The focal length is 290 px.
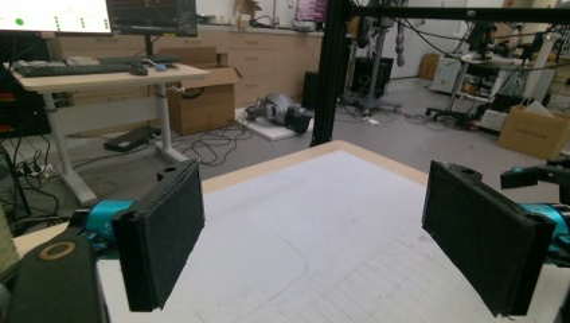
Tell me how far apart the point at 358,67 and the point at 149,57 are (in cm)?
317.5

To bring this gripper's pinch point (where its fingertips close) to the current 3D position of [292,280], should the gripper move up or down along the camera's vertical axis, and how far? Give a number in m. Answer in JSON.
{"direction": "down", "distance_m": 0.134}

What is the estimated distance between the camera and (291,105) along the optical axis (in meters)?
2.675

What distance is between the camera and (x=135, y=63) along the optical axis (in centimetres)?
150.8

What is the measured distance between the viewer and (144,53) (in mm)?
2231

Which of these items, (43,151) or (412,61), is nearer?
(43,151)

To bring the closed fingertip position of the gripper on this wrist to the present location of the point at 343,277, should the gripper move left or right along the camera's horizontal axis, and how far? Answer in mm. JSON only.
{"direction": "right", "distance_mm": 61}

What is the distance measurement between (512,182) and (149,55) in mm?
1910

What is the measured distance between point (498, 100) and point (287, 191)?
3.454 meters

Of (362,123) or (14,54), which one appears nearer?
(14,54)

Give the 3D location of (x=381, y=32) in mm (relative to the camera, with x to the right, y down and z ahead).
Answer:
(1237, -1623, 3695)

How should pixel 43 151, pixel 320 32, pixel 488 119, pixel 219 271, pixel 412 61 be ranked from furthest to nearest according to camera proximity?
1. pixel 412 61
2. pixel 320 32
3. pixel 488 119
4. pixel 43 151
5. pixel 219 271

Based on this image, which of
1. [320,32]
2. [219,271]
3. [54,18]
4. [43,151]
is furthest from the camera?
[320,32]

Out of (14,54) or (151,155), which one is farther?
(151,155)

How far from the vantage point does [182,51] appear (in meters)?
2.422

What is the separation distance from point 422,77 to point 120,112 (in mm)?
5546

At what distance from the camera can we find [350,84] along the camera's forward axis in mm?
4245

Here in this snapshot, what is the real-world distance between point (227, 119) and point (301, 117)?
0.670m

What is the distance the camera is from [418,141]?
2691 millimetres

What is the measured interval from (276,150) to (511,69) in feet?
8.949

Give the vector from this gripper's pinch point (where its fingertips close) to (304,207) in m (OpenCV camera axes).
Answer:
(0.023, 0.071, 0.365)

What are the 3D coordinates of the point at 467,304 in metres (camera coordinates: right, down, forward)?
(0.207, 0.164, 0.327)

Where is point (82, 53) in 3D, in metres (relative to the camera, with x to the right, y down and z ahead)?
(-1.397, -0.743, 2.001)

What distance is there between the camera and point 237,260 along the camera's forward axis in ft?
1.193

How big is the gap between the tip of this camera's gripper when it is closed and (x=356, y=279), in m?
0.283

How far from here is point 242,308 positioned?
30.2 centimetres

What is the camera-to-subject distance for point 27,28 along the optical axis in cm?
127.9
